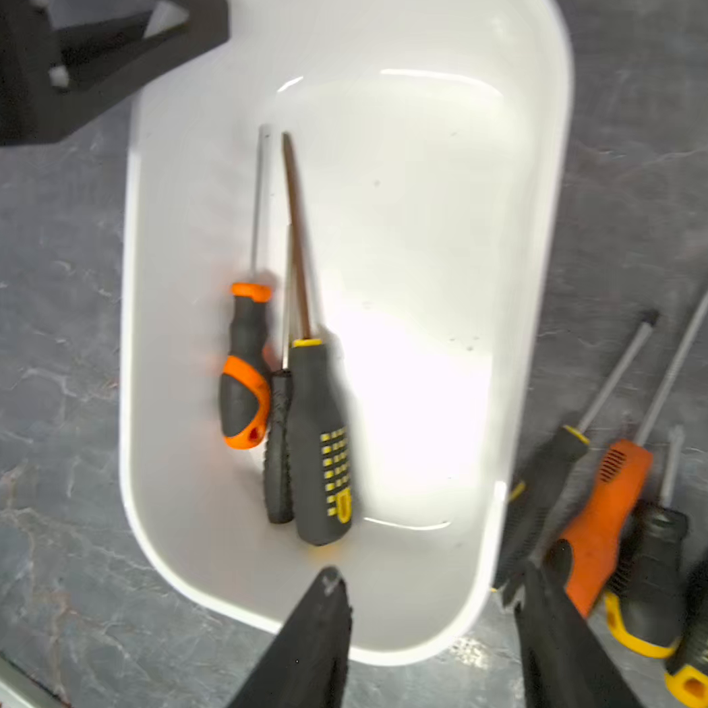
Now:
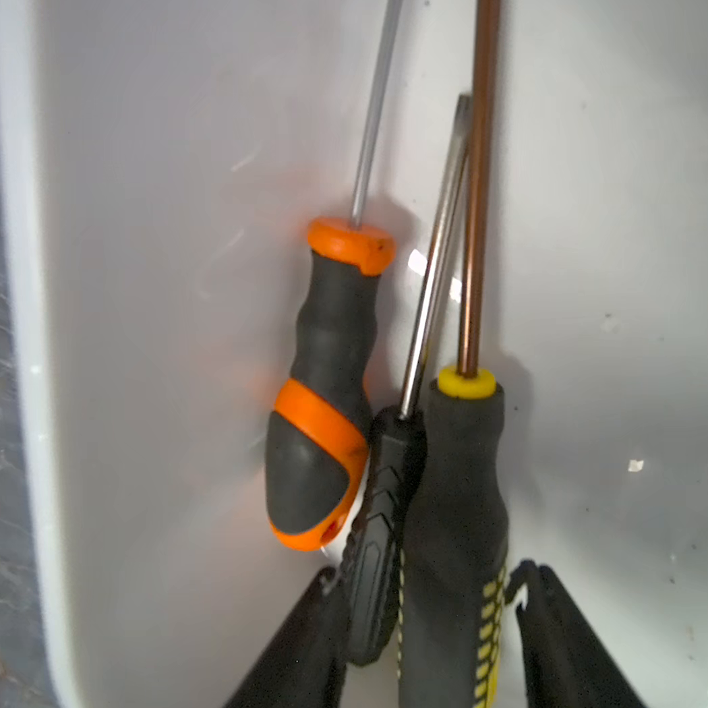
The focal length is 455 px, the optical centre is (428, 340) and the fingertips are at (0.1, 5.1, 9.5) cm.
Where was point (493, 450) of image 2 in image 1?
[324, 368]
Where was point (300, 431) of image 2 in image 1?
[234, 377]
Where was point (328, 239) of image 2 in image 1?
[240, 288]
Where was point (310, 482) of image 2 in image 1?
[240, 404]
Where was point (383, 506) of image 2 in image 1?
[278, 416]
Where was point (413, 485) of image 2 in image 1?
[290, 401]
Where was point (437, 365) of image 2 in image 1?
[295, 342]
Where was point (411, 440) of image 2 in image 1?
[287, 377]
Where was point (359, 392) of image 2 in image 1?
[260, 358]
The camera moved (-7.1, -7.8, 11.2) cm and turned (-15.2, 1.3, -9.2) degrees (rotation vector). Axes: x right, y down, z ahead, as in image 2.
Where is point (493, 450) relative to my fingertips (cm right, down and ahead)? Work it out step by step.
In image 1: (324, 368)
Lens distortion: small
Corrected for the turn = (324, 368) rotated by (15.2, -1.3, 9.2) degrees = (317, 228)
Parallax in y = 228 - 450 = -222 px
Pixels from centre = 228 - 340 = -112 px
Depth = (focal length × move down - pixels from centre × move ahead) / parallax = (455 × (-7.8) - (-112) × 11.2) / (-222) = (-3549 - (-1254.4)) / (-222) = -2294.6 / (-222) = 10.3 cm
Right of the camera ≈ 1.5 cm
Down from the camera ≈ 2.3 cm
From the fingertips = (right, down, depth) - fingertips = (1.5, 2.3, 10.3) - (0.1, 5.1, 9.5) = (1.4, -2.8, 0.8) cm
Would closing now pinch that exact spot? no
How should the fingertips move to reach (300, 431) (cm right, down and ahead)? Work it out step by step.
In image 1: (234, 377)
Lens distortion: small
Corrected for the turn = (234, 377) rotated by (15.2, -1.3, 9.2) degrees = (223, 222)
Parallax in y = 222 - 431 = -209 px
Pixels from centre = 222 - 340 = -118 px
Depth = (focal length × move down - pixels from centre × move ahead) / parallax = (455 × (-7.8) - (-118) × 11.2) / (-209) = (-3549 - (-1321.6)) / (-209) = -2227.4 / (-209) = 10.7 cm
Right of the camera = (x - centre x) × depth / focal length = (300 - 428) × 10.7 / 455 = -3.0 cm
Down from the camera = (y - centre y) × depth / focal length = (431 - 340) × 10.7 / 455 = 2.1 cm
From the fingertips = (right, down, depth) - fingertips = (-3.0, 2.1, 10.7) - (0.1, 5.1, 9.5) = (-3.1, -3.0, 1.2) cm
Would closing now pinch that exact spot? no
